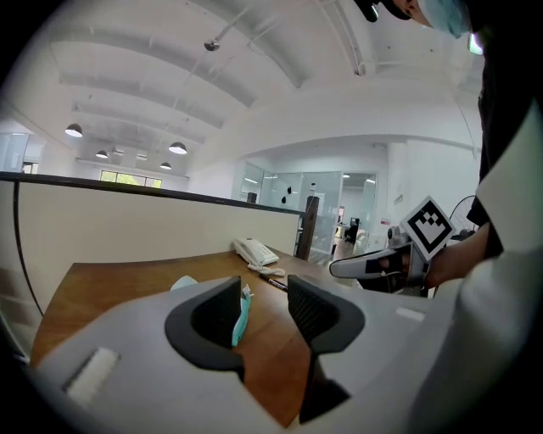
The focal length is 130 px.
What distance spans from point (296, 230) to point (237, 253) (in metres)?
0.787

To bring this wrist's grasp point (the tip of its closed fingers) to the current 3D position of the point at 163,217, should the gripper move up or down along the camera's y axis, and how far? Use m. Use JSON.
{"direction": "up", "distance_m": 0.045}

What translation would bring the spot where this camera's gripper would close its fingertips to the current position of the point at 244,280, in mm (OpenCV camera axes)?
(-96, 185, 325)

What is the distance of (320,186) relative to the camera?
377.5cm

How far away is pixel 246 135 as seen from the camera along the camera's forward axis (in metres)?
2.995

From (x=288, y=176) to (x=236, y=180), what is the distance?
1.887 m

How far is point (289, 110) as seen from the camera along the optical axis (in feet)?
7.208

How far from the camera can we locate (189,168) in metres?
5.023

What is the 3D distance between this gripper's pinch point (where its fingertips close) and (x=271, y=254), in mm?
567

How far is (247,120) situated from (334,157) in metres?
2.731

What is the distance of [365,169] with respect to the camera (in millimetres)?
2880

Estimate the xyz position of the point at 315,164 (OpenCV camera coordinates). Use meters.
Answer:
(1.478, -1.616, 3.788)

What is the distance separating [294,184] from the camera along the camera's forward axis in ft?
14.081

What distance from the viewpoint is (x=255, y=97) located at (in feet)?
9.080

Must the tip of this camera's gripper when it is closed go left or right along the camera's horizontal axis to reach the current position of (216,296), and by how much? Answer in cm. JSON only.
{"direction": "left", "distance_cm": 4.7}

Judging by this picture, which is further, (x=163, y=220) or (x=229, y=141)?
(x=229, y=141)

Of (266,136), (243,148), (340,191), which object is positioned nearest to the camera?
(266,136)

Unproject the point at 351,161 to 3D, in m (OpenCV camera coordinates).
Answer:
(2.352, -1.536, 3.105)

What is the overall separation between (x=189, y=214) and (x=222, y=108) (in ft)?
13.661

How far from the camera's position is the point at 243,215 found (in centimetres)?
73.1

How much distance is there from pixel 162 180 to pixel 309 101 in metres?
5.571

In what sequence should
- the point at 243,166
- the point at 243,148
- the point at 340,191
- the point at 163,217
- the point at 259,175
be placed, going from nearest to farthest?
the point at 163,217
the point at 243,148
the point at 340,191
the point at 243,166
the point at 259,175

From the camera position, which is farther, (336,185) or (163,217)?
(336,185)

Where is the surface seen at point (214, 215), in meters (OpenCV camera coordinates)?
(-0.262, 0.002, 0.587)

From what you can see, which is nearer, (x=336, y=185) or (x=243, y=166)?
(x=336, y=185)

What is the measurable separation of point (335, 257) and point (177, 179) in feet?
21.024

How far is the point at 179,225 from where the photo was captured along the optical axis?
0.464 metres
